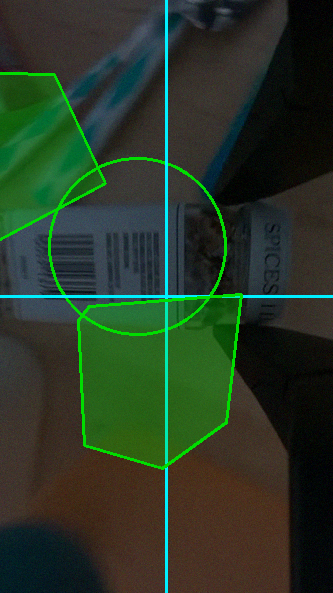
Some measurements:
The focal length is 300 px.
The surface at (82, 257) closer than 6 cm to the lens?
No.
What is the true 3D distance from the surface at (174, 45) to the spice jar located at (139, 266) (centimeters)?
Approximately 8.7 cm.
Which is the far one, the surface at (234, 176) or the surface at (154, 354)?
The surface at (154, 354).
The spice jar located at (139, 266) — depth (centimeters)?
Approximately 9.2 cm.
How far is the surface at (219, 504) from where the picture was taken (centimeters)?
Approximately 12.3 cm.
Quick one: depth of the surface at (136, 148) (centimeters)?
Approximately 11.6 cm.
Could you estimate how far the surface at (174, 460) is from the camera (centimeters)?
Approximately 12.3 cm.
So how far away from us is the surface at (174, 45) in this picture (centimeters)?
Approximately 11.1 cm.
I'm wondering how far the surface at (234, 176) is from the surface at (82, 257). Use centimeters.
Approximately 5.1 cm.
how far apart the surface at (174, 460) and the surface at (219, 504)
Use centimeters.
Approximately 2.6 cm.
